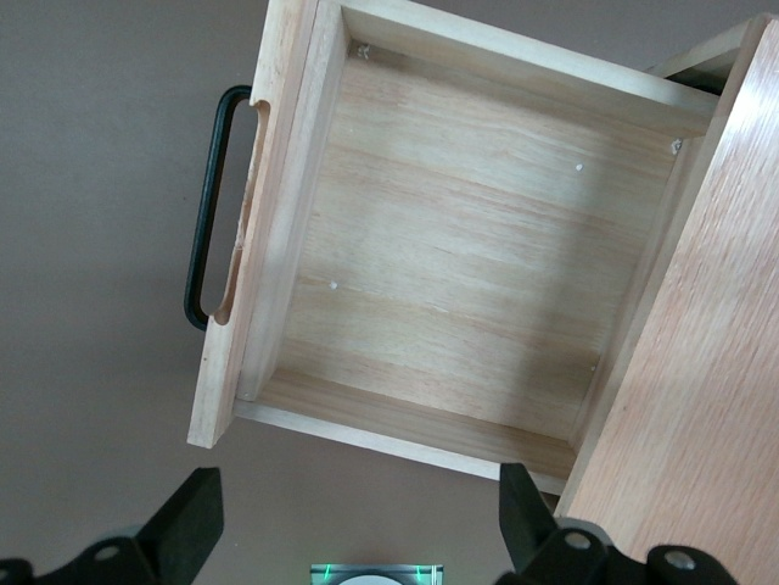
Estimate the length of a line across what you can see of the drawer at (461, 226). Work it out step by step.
Real size ≈ 28.9 cm
Edge pixels: (418, 460), (499, 29)
Size in the image = √((499 − 418)² + (460 − 29)²) = 439 px
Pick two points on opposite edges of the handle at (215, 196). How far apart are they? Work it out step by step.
Real size ≈ 16.2 cm
Edge pixels: (192, 323), (236, 85)
Size in the image = √((236 − 192)² + (323 − 85)²) = 242 px
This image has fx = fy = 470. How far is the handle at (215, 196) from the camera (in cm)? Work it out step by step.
Depth = focal length × real size / size in the image = 470 × 16.2 / 242 = 31.5 cm
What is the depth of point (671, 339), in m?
0.266
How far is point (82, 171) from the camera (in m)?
0.564
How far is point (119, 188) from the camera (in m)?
0.569
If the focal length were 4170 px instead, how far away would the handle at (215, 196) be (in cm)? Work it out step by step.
Depth = focal length × real size / size in the image = 4170 × 16.2 / 242 = 279.1 cm
